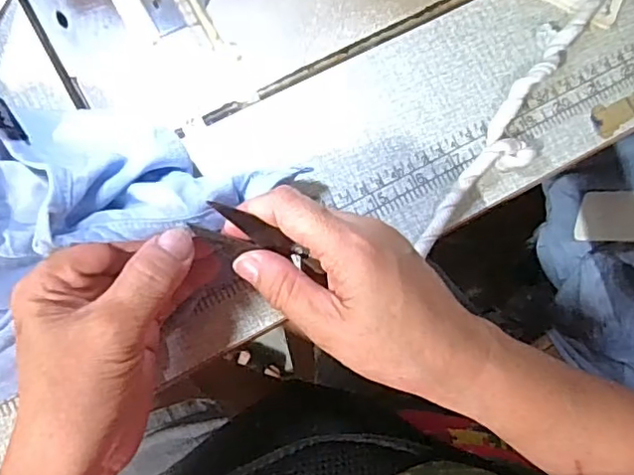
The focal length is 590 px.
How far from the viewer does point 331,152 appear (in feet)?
1.09

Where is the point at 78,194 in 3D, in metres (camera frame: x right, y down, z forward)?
(-0.097, -0.017, 0.252)

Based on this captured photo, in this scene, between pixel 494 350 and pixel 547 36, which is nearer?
pixel 494 350

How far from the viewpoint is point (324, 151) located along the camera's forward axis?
1.097 feet

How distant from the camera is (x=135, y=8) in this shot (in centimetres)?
34.4

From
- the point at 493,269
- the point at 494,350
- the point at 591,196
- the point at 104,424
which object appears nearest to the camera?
the point at 104,424

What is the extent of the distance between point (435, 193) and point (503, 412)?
0.13 meters

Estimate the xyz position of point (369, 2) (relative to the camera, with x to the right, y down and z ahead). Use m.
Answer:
(0.032, -0.136, 0.353)

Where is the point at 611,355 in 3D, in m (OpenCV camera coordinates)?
(0.280, 0.111, 0.535)

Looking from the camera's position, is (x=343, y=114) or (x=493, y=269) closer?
(x=343, y=114)

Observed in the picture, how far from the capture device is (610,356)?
53.6 cm

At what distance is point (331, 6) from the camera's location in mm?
351

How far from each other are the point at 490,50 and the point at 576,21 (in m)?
0.05

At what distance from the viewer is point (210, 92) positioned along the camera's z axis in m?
0.34

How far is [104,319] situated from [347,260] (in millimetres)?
99

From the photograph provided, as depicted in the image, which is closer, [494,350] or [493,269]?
[494,350]

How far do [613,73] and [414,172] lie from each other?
0.14 meters

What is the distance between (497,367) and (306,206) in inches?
4.43

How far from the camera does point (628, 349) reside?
1.703 feet

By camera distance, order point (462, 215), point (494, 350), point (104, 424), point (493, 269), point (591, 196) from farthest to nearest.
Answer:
point (493, 269)
point (591, 196)
point (462, 215)
point (494, 350)
point (104, 424)

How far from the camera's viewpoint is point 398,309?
0.25 m

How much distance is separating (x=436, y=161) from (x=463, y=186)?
23 mm

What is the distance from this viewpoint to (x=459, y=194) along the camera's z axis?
1.056 feet
